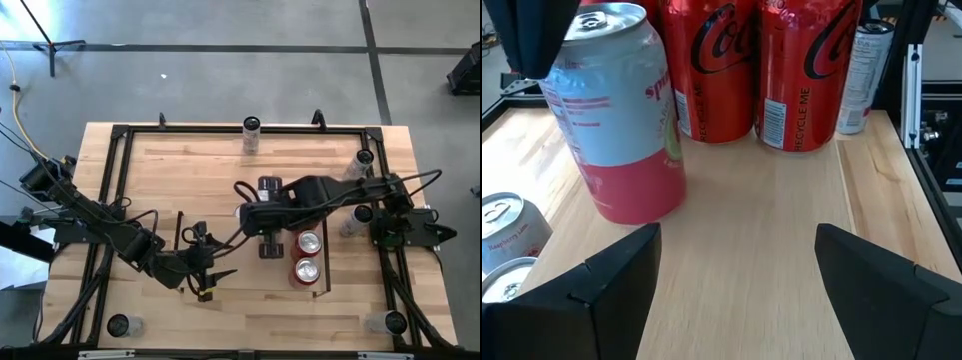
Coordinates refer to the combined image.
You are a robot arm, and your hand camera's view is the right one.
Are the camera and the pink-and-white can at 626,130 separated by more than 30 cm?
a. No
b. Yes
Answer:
a.
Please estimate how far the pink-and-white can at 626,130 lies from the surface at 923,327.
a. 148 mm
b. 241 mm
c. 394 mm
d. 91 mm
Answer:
a.
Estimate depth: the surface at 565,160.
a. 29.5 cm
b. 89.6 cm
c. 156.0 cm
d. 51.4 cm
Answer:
d.
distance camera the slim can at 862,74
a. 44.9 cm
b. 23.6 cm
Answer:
a.
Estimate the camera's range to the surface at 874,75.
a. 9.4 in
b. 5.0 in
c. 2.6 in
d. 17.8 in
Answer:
d.
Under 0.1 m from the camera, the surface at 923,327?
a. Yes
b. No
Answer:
a.
